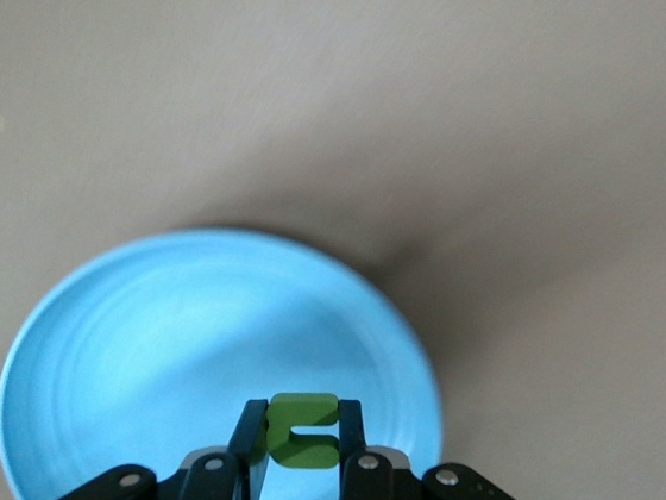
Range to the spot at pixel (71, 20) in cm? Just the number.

18.3

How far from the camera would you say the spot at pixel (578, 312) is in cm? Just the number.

22.0

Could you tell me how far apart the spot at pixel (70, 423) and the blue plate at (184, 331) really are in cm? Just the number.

7.3

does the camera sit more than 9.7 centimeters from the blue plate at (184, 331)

Yes.

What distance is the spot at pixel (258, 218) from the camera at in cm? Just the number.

20.4

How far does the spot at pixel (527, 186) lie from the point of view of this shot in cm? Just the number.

20.5

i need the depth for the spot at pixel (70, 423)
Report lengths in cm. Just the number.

21.6

